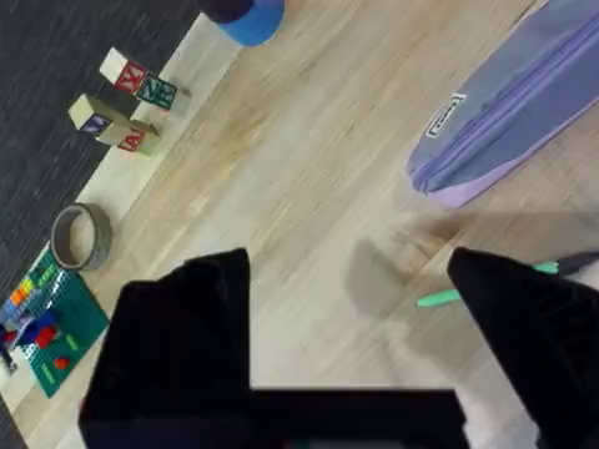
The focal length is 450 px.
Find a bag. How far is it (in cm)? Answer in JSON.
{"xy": [525, 101], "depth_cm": 31.2}
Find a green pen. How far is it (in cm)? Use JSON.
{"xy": [439, 298], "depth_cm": 41.0}
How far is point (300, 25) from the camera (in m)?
0.506
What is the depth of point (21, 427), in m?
0.677
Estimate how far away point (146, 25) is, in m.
1.798
